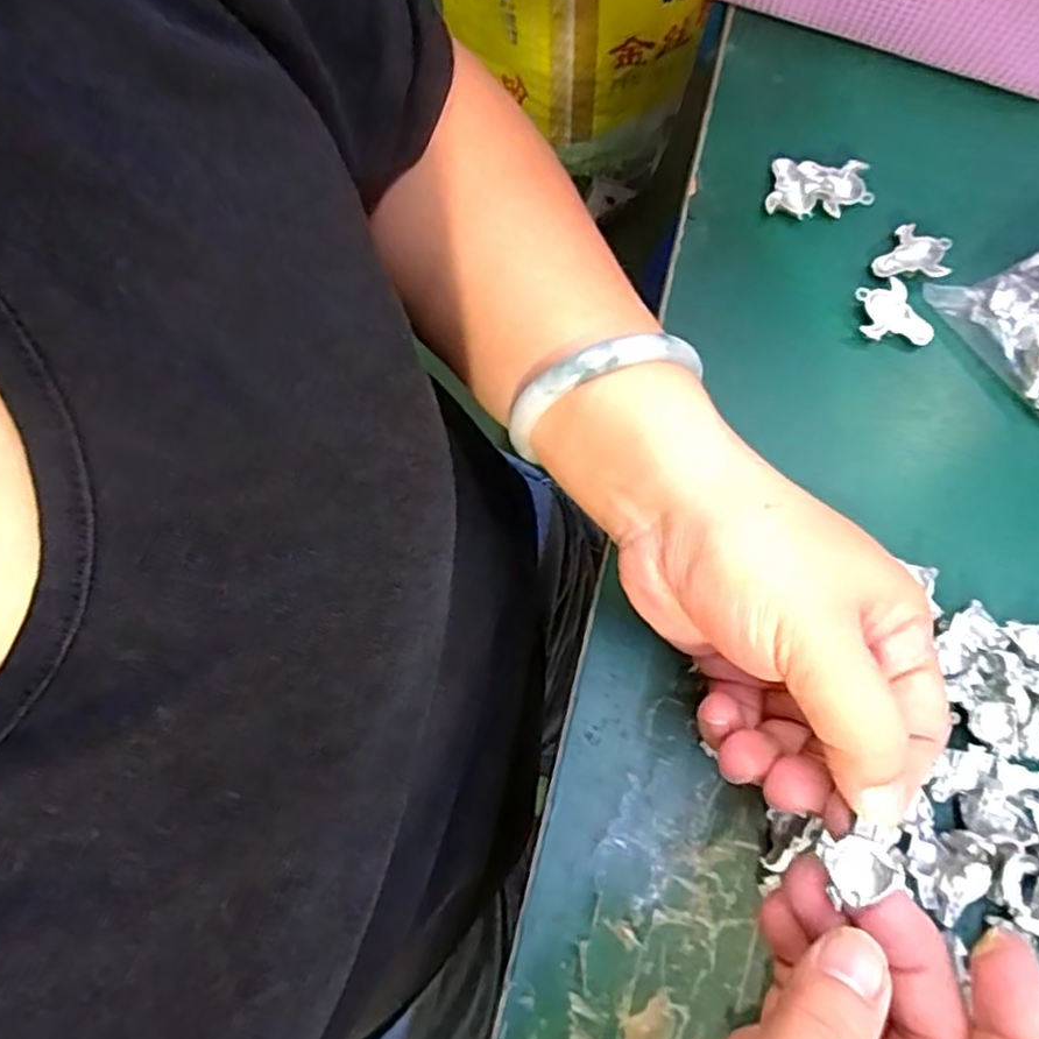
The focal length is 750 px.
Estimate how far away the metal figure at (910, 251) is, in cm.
33.6
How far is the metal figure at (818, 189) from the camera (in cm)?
34.7
